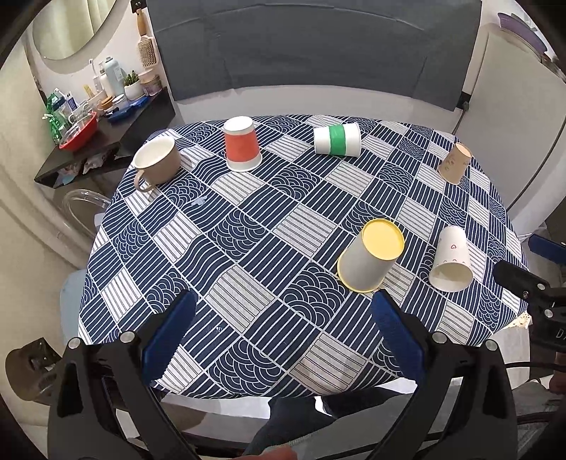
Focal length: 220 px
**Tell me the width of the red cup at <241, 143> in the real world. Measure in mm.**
approximately 62 mm

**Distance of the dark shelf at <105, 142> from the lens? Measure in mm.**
approximately 427 mm

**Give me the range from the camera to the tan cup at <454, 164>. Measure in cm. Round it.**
approximately 36 cm

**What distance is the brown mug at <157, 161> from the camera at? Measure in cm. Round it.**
approximately 34 cm

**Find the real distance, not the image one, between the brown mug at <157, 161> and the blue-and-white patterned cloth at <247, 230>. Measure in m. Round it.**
approximately 0.22 m

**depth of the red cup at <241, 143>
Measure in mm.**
approximately 363 mm

